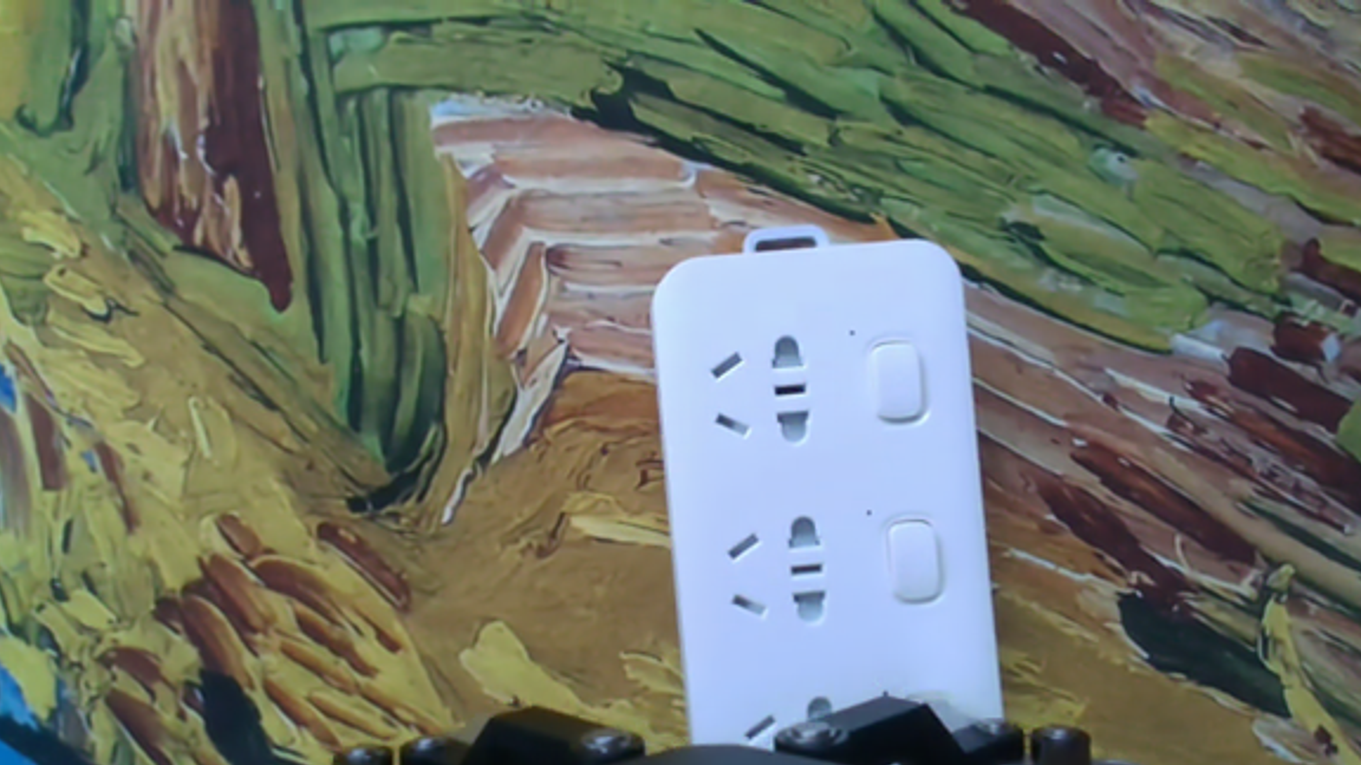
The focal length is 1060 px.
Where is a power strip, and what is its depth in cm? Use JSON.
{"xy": [806, 327], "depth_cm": 24.2}
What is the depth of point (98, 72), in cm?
25.7
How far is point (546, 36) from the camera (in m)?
0.27
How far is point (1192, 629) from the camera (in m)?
0.28
